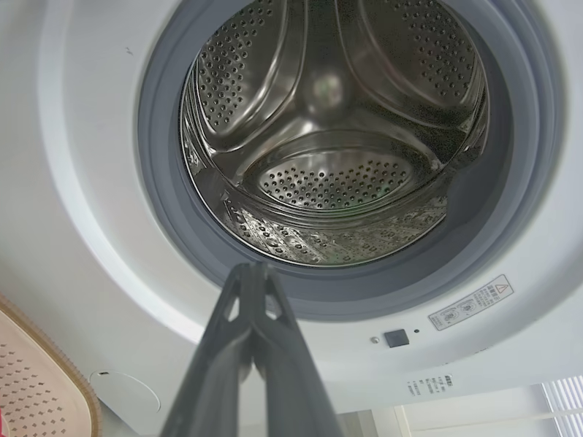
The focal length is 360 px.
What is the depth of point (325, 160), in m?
0.703
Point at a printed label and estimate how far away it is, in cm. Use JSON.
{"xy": [496, 290], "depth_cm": 34.1}
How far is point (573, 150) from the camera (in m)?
0.262
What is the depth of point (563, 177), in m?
0.273
